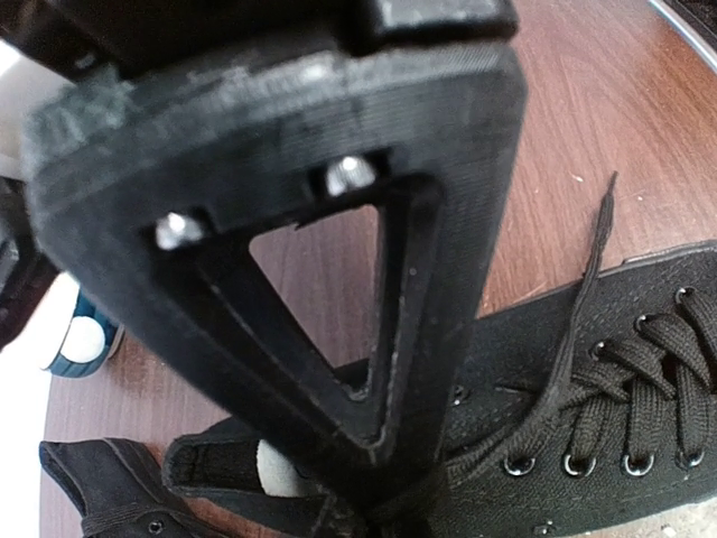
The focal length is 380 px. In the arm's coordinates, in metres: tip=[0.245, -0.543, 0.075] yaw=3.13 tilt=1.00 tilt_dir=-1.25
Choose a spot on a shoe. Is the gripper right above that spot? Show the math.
Shoe: pixel (110, 479)
Where the gripper would land: (438, 471)
Gap right in the picture ~ -0.182 m
Gap up in the picture ~ -0.023 m
Picture right, in the arm's axes = (cos(yaw), sin(yaw)) = (cos(3.13), sin(3.13)) = (-1.000, 0.012)
Picture up, in the arm's axes = (-sin(yaw), cos(yaw)) = (-0.012, -1.000)
Move = gap right * picture right + gap up * picture up = -0.182 * (-1.000, 0.012) + (-0.023) * (-0.012, -1.000) = (0.182, 0.021) m
Target = tip + move = (0.245, -0.543) + (0.182, 0.021) = (0.427, -0.522) m
Length of the move = sqrt(0.182**2 + 0.021**2) = 0.183 m
Lined up (within 0.02 m)? 0.183 >= 0.02, so no
